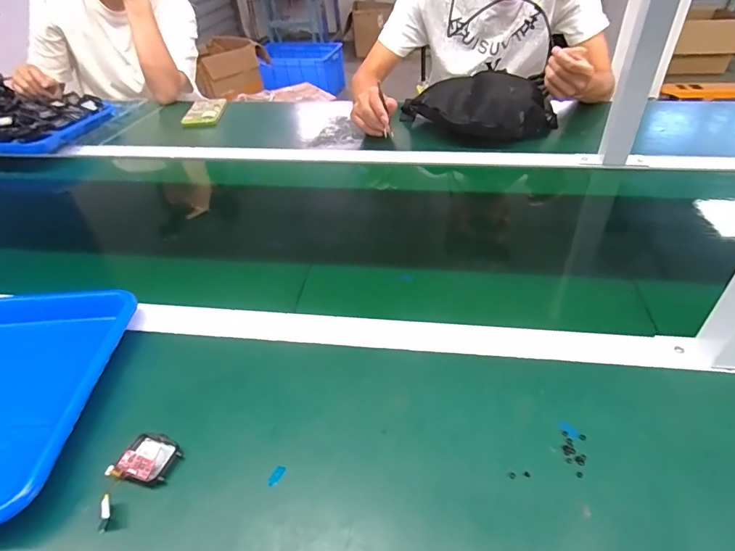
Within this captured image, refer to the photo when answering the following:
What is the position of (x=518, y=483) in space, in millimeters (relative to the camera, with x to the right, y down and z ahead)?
(123, 169, 343)

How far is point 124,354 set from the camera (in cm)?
48.3

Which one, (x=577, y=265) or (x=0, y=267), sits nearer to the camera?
(x=0, y=267)

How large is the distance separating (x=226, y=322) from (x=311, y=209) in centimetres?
98.1

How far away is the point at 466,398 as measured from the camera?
1.321 feet

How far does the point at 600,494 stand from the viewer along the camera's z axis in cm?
33.2

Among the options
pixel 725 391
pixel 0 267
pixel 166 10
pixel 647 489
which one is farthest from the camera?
pixel 166 10

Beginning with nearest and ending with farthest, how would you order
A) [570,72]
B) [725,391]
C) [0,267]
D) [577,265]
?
1. [725,391]
2. [0,267]
3. [570,72]
4. [577,265]

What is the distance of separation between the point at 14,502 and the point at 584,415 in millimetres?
465

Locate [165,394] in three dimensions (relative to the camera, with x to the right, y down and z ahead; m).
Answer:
(-0.196, 0.117, 0.439)

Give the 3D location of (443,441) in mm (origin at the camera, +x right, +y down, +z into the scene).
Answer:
(68, 146, 377)

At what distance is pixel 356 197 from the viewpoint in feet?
4.503

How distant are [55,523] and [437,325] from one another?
14.55 inches

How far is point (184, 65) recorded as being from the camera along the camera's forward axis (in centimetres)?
111.6

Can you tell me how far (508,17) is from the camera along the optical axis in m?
0.939

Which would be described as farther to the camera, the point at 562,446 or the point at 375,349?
the point at 375,349

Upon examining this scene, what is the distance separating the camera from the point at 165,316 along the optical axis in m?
0.523

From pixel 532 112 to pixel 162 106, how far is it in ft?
2.823

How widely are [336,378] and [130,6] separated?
38.81 inches

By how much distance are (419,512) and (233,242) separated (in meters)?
1.253

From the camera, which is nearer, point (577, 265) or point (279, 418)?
point (279, 418)

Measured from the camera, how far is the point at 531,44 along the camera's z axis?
978 mm

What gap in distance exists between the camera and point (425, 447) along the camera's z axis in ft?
1.224
